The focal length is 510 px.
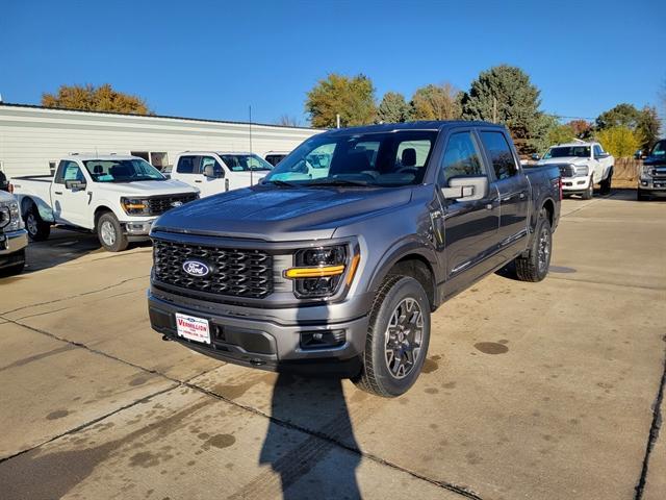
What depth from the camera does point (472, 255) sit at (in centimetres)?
449

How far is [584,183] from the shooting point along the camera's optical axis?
17.5 meters

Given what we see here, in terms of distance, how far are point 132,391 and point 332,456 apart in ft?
5.66

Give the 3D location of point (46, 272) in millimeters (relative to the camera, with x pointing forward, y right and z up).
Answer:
(8164, -4557, -356)

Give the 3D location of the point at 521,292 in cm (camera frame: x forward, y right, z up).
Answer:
(606, 223, -50)

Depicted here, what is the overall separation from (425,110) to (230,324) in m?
54.5

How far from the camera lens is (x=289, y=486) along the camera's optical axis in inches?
104

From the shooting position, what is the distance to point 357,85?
197 feet

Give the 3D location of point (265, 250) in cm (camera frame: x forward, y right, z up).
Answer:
(293, -38, 0)

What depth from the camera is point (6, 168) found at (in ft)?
54.5

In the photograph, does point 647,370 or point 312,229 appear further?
point 647,370

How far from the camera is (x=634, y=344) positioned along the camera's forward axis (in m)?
4.37

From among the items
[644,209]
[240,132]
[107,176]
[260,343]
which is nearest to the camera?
[260,343]

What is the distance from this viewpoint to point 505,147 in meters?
5.56

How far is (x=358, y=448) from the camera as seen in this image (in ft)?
9.73

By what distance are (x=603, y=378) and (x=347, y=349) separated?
208 centimetres

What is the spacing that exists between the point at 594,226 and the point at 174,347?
33.0ft

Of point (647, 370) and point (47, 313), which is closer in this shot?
point (647, 370)

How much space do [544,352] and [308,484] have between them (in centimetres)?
249

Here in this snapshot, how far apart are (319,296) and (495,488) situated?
1.34 metres

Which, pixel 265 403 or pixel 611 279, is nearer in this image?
pixel 265 403

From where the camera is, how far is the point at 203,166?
45.9 feet

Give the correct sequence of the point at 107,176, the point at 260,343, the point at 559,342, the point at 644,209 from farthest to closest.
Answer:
the point at 644,209, the point at 107,176, the point at 559,342, the point at 260,343
